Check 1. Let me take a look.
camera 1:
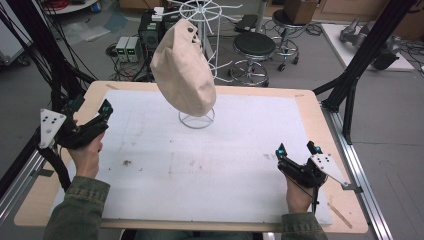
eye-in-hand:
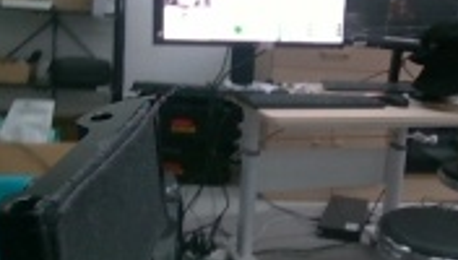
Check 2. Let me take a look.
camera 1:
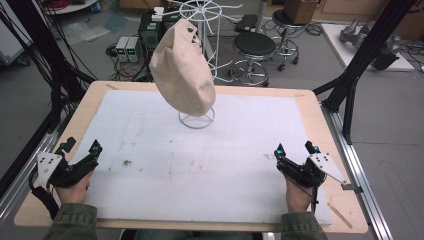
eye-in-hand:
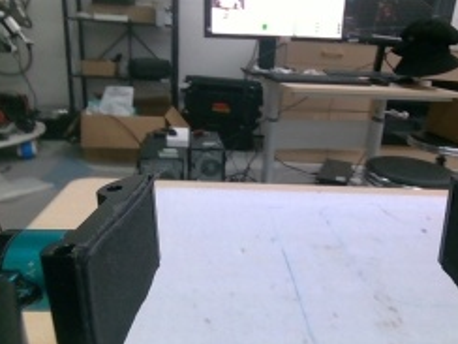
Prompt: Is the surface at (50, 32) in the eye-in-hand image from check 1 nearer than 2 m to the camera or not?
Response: No.

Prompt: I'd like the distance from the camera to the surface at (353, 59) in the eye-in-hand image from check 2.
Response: Approximately 2.55 m.

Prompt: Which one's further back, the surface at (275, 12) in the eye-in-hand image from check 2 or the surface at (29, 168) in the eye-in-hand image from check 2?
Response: The surface at (29, 168) in the eye-in-hand image from check 2.

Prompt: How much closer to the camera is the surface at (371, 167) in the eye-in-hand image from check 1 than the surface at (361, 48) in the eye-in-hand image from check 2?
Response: 0.45 m.

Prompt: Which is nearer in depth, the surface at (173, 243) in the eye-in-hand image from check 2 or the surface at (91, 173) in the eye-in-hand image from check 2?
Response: The surface at (173, 243) in the eye-in-hand image from check 2.

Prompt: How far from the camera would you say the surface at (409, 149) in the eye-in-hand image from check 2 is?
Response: Approximately 2.63 m.

